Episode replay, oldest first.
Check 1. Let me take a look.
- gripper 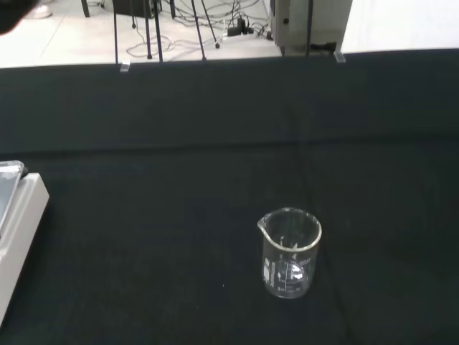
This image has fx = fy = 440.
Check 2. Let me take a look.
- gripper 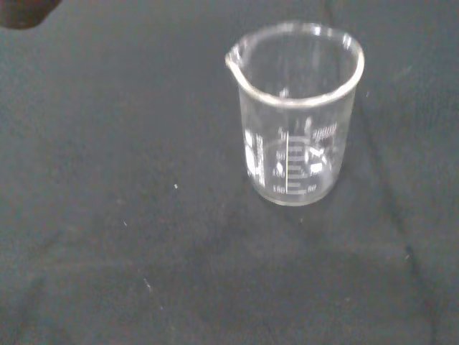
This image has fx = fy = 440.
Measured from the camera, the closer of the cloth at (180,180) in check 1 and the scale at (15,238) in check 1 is the scale.
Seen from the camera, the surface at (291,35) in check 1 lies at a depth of 2.369 m.
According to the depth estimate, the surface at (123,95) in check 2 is 0.366 m from the camera.
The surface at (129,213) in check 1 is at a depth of 0.656 m.
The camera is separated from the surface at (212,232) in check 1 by 0.629 m.
